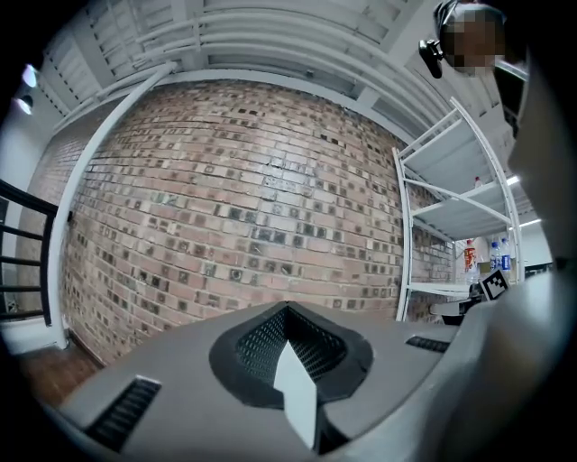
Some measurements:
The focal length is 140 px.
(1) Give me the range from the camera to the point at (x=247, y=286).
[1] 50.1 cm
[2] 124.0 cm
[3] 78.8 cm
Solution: 1
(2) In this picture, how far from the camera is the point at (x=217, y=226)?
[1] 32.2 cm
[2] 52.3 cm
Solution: 2
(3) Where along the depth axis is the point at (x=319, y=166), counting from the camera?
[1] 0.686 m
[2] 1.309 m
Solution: 1
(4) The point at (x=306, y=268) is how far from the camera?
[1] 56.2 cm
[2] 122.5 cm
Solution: 1
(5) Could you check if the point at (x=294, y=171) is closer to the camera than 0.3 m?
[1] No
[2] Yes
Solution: 1
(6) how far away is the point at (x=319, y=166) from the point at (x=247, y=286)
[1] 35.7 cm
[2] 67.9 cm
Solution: 2
